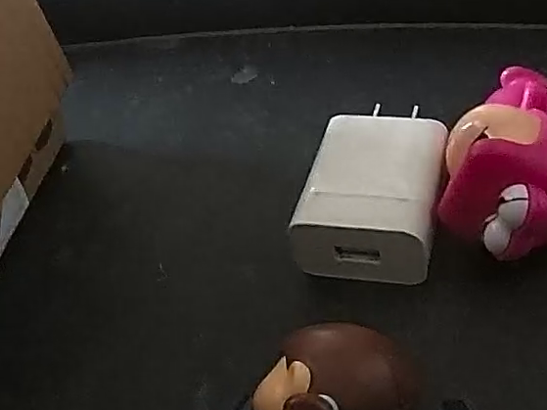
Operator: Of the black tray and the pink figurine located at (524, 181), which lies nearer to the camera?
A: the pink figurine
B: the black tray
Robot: A
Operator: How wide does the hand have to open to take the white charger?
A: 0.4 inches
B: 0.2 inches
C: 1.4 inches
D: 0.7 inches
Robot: C
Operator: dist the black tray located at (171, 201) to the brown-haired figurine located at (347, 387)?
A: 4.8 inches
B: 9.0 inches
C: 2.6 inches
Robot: A
